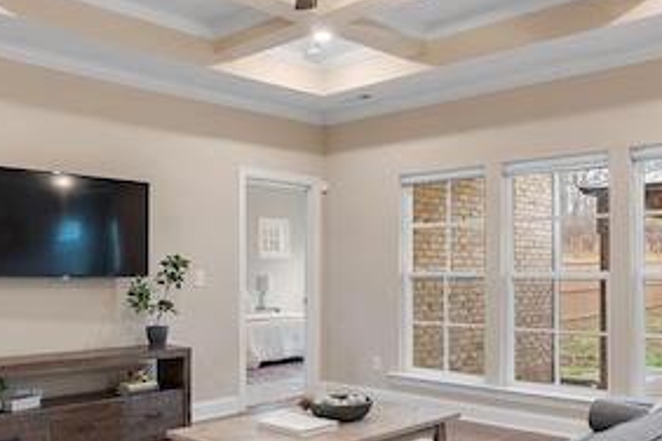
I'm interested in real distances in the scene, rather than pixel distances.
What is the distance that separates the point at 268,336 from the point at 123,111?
4.06m

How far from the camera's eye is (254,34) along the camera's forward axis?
4921 mm

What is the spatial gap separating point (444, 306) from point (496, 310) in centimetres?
63

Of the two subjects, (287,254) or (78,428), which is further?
(287,254)

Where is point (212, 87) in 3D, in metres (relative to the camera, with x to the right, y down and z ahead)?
(-0.94, -1.03, 5.81)

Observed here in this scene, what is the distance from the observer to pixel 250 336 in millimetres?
8374

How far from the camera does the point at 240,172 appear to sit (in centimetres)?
609

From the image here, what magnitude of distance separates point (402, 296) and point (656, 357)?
2192mm

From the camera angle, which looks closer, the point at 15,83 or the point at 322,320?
the point at 15,83

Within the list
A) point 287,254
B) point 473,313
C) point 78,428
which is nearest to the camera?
point 78,428

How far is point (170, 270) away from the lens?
215 inches

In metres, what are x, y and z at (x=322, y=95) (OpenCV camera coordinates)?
(-0.06, -1.02, 6.02)

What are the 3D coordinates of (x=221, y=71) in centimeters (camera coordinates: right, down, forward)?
(-80, -108, 541)

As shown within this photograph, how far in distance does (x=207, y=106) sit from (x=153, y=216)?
1062 mm

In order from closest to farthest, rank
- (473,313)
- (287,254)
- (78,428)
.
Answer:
1. (78,428)
2. (473,313)
3. (287,254)

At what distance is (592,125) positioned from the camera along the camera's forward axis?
195 inches

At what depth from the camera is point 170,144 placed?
5.65 meters

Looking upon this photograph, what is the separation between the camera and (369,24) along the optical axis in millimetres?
4908

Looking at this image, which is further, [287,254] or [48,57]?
[287,254]

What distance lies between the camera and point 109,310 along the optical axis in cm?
519

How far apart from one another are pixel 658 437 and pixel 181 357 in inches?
158

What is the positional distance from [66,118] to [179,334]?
180cm

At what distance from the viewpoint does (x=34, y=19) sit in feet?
14.6
